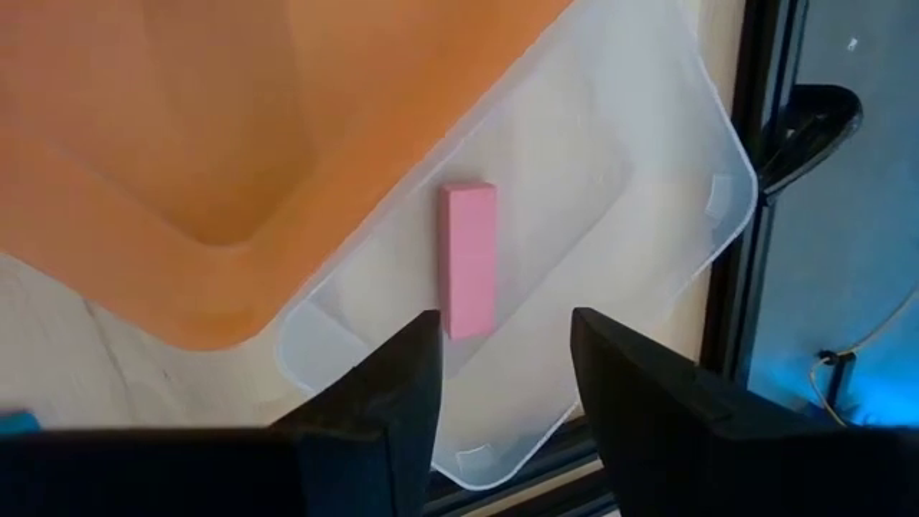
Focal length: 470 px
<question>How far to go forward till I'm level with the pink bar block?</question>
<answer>4.4 inches</answer>
